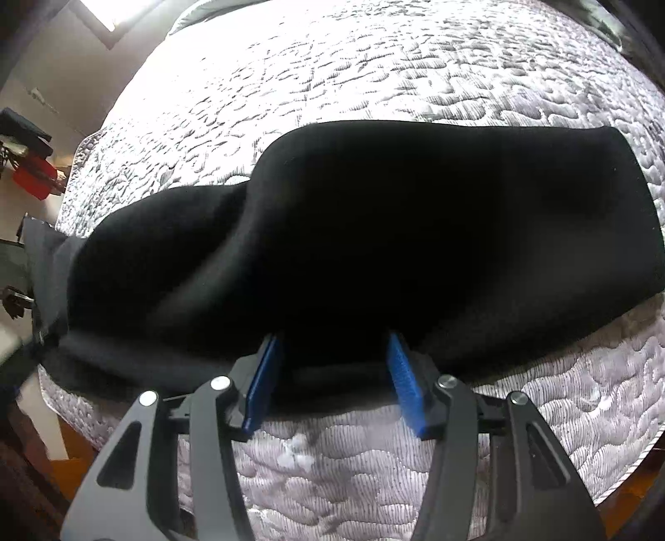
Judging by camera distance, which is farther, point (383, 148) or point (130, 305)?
point (130, 305)

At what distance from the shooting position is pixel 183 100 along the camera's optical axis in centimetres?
26.1

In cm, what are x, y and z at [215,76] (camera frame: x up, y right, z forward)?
(28.2, -17.1, 25.5)

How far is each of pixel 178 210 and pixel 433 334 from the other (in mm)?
157

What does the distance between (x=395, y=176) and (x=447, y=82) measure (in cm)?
12.8

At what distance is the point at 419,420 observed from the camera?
65 mm

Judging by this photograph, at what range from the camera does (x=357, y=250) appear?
0.105 meters

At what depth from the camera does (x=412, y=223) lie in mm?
102

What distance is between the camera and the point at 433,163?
0.097 m

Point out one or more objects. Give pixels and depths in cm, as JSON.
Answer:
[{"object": "grey-white quilted bedspread", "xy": [374, 75], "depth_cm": 15.9}]

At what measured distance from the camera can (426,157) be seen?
3.80 inches

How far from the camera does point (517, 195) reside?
0.094 m

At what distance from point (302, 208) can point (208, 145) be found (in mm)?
163

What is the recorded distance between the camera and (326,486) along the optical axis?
3.96 inches

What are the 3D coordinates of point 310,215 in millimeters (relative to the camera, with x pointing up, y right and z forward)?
(24, -10, 103)

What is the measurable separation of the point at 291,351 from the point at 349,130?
0.105 m

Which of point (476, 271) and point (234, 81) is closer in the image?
point (476, 271)

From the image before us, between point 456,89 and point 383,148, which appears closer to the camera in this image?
point 383,148
